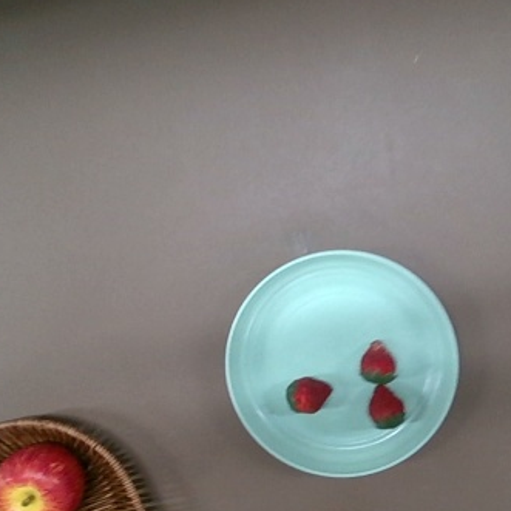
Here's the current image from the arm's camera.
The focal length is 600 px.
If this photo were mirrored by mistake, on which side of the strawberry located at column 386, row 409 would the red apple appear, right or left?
right

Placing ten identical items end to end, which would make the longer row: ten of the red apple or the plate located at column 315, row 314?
the plate

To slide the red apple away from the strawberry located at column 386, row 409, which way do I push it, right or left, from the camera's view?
left

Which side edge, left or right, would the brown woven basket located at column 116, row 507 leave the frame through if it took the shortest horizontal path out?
left

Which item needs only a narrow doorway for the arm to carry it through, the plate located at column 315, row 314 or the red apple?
the red apple

